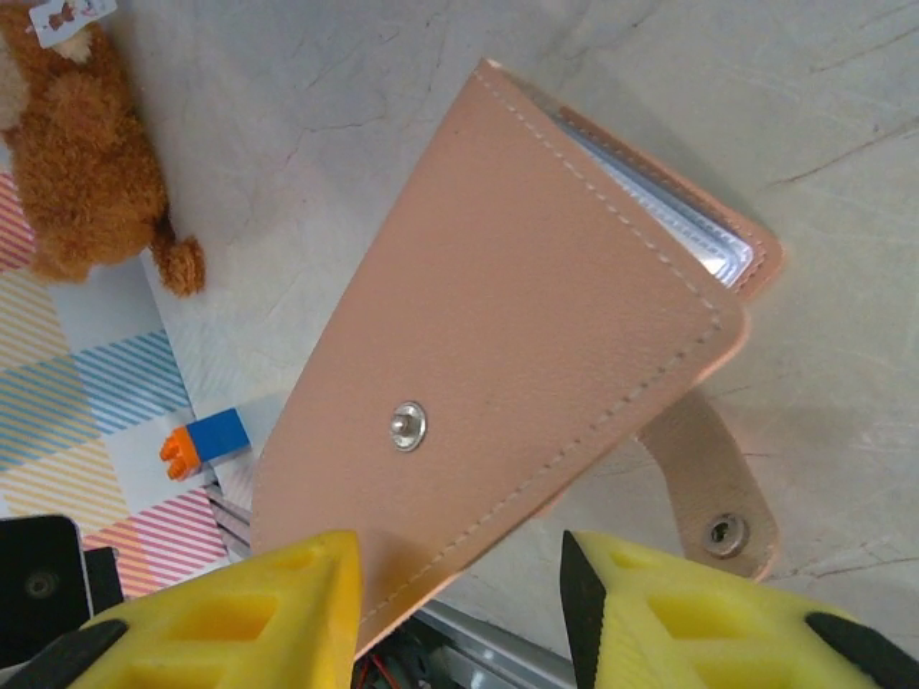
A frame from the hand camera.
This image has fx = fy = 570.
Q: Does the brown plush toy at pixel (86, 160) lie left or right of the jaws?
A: left
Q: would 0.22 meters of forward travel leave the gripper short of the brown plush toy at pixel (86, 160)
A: Yes.
